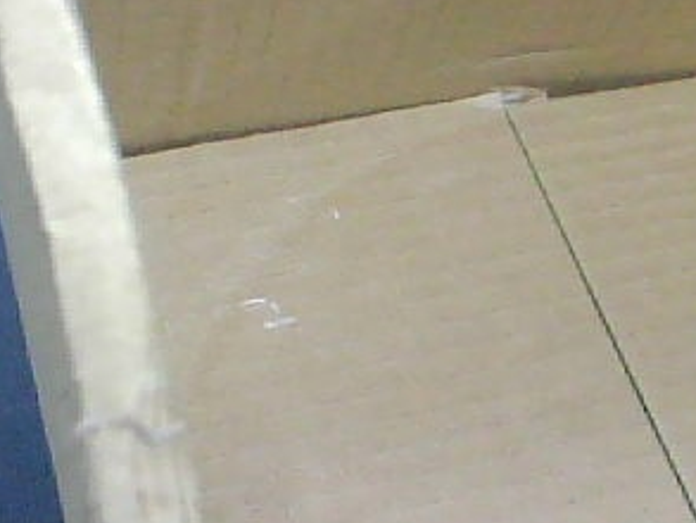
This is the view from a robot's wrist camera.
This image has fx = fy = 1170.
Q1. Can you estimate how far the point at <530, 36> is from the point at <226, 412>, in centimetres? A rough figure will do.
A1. About 14 cm.

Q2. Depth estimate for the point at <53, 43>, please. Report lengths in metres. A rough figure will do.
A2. About 0.10 m.

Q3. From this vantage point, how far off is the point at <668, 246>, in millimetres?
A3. About 356 mm.

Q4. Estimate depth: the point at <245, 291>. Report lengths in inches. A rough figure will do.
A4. About 13 in.

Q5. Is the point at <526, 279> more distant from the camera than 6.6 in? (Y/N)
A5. Y.

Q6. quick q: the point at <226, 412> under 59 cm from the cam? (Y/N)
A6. Y.

